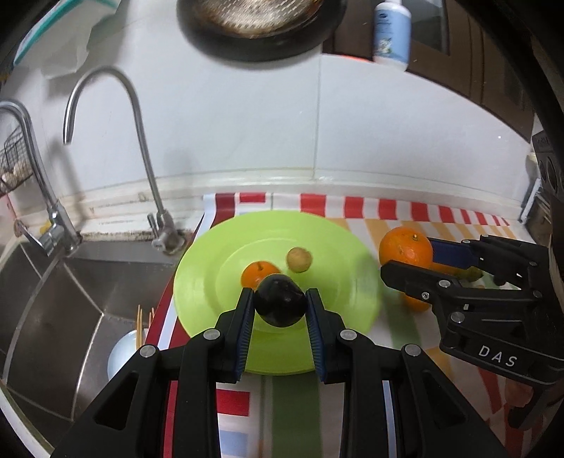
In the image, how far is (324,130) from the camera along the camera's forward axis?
29.1cm

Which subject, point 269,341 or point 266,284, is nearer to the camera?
point 266,284

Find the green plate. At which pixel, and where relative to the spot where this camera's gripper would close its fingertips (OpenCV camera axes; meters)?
(338, 247), offset (0.073, -0.025, 0.130)

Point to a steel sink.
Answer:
[71, 289]

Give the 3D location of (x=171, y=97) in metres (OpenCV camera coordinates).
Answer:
(-0.163, -0.213, 0.244)

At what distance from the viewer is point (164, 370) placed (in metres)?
0.061

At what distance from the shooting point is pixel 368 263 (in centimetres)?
23.1

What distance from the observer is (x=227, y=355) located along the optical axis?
0.226 ft

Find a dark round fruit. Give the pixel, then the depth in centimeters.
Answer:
[280,305], 10.8 centimeters

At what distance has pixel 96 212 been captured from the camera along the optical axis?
1.130 ft

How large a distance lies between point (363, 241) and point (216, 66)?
0.327 metres

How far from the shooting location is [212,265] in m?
0.240

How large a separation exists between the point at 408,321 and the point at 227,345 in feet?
0.654

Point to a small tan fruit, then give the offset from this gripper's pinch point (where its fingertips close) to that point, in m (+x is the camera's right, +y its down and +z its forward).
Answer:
[299,260], offset (0.021, -0.012, 0.098)

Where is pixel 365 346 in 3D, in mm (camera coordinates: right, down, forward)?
(31, 40, 68)

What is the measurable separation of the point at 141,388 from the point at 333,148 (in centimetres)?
34.9

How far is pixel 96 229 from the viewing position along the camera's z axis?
0.324 meters

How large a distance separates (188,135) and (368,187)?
305 mm

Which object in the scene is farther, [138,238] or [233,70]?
[138,238]

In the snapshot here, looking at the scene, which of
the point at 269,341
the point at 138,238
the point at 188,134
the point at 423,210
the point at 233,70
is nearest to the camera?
the point at 269,341

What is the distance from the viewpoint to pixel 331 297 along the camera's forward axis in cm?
21.4
